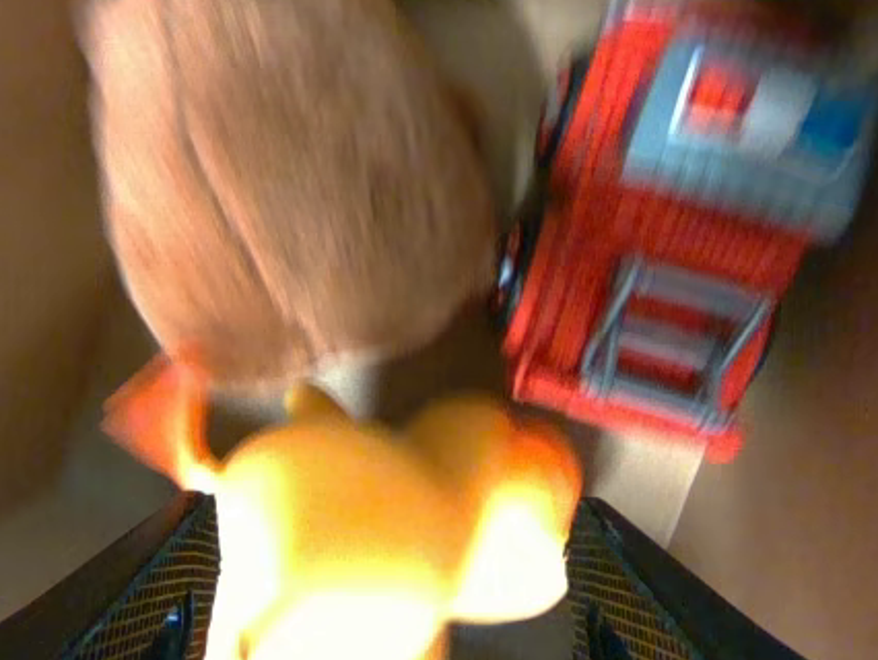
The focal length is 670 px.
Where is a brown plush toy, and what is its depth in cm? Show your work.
Location: (297, 203)
Edge pixels: (107, 184), (452, 95)
Apparent size = sqrt((452 - 107)^2 + (184 - 95)^2) = 356 px
Real size: about 6.9 cm
Distance from the camera = focal length * real size / apparent size = 670 * 6.9 / 356 = 13.0 cm
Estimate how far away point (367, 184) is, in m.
0.121
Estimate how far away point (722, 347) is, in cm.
12.9
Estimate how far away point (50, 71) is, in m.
0.144
